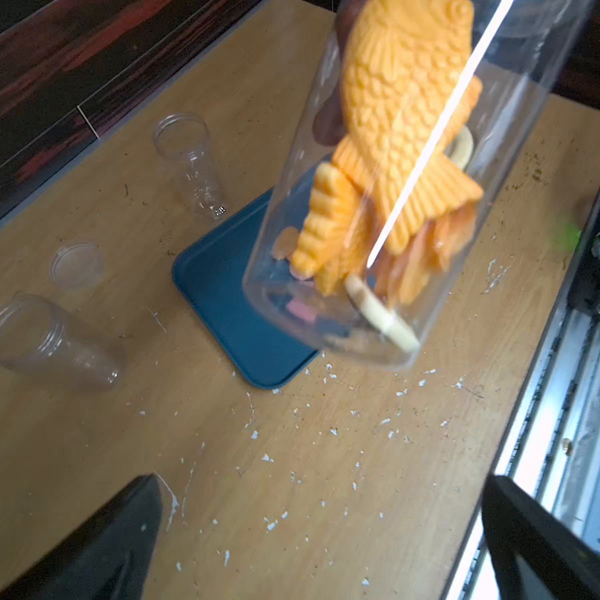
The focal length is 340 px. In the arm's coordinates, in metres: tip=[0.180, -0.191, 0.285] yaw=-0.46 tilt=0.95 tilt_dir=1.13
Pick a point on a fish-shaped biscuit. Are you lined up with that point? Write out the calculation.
Fish-shaped biscuit: at (406, 120)
Where the gripper would land, going straight down: (324, 492)
Gap right in the picture ≈ 0.024 m
Gap up in the picture ≈ 0.078 m
Picture right, in the arm's axes = (cos(yaw), sin(yaw)) = (cos(-0.46), sin(-0.46)) = (0.896, -0.444)
Picture up, in the arm's axes = (-sin(yaw), cos(yaw)) = (0.444, 0.896)
Move = gap right × picture right + gap up × picture up = 0.024 × (0.896, -0.444) + 0.078 × (0.444, 0.896) = (0.056, 0.059) m
Goal = tip + move = (0.180, -0.191) + (0.056, 0.059) = (0.236, -0.132) m
Length of the move = √(0.056² + 0.059²) = 0.081 m
Lined up (within 0.02 m)? 0.081 ≥ 0.02, so no
